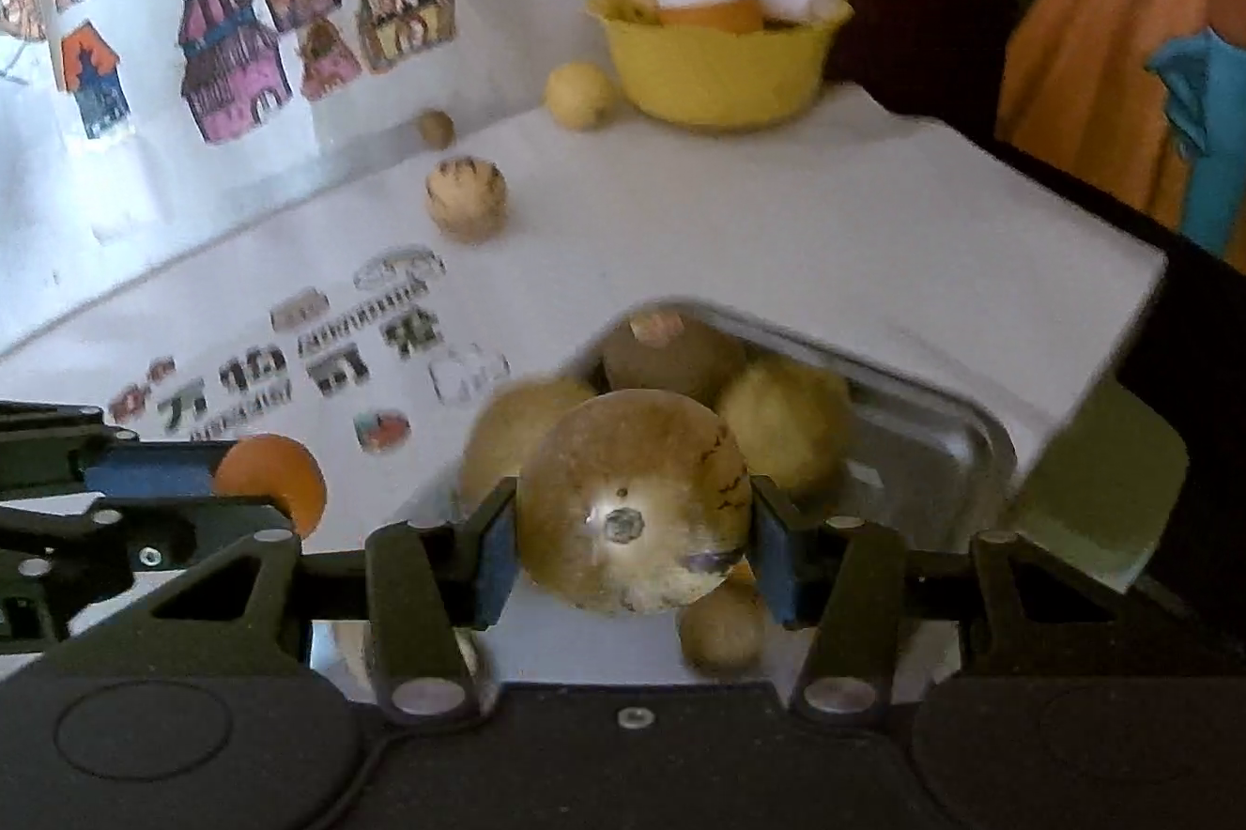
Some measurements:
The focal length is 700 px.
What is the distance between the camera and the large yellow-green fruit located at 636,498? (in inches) Approx. 4.6in.
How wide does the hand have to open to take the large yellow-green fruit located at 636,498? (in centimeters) Approx. 4.3cm.
